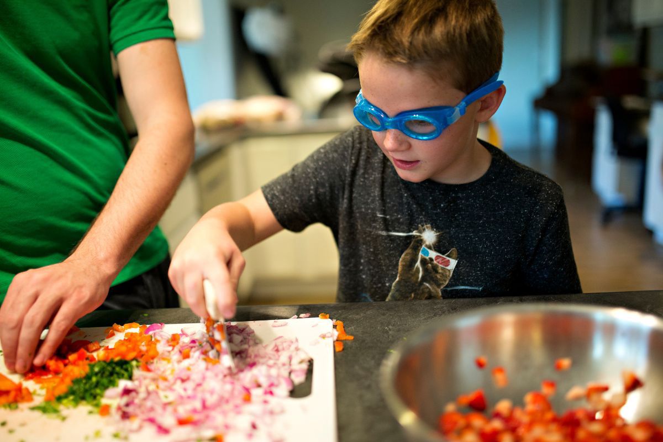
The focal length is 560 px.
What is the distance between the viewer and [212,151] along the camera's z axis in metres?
2.76

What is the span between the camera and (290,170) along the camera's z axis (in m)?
1.21

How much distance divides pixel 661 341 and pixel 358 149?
0.70 m

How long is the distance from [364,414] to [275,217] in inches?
22.8

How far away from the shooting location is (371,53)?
0.88 meters

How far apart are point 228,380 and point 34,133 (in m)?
0.61

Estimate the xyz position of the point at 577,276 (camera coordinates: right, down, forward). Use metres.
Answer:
(0.47, 0.11, 1.08)

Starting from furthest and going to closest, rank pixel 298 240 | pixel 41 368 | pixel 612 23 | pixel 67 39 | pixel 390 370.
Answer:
pixel 612 23 > pixel 298 240 > pixel 67 39 > pixel 41 368 > pixel 390 370

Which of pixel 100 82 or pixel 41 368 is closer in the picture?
pixel 41 368

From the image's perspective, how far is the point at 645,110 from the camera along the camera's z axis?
442cm

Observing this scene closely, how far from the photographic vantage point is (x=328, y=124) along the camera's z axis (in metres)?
3.28

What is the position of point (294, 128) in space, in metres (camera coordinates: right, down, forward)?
(-0.21, -0.53, 3.25)

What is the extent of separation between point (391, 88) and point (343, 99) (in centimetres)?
277

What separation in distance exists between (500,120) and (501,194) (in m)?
8.22

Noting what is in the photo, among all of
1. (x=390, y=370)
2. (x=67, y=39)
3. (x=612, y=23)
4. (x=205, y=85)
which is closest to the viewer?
(x=390, y=370)

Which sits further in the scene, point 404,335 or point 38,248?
point 38,248

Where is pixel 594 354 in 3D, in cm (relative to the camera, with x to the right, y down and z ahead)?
(31, 16, 67)

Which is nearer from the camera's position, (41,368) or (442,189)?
(41,368)

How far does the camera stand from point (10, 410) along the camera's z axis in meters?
0.71

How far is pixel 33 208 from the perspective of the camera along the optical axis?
101 centimetres

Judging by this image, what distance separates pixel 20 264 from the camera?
1.02m

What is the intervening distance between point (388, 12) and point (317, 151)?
0.37m

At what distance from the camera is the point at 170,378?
0.76 m
